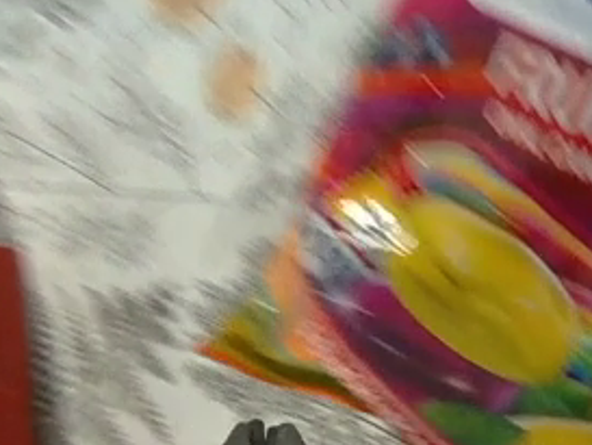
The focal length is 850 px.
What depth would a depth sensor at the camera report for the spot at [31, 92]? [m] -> 0.309 metres
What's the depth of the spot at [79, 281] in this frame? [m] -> 0.296 metres
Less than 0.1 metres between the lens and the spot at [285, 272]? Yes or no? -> No
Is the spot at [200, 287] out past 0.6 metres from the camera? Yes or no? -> No
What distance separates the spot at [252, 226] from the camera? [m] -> 0.258 metres
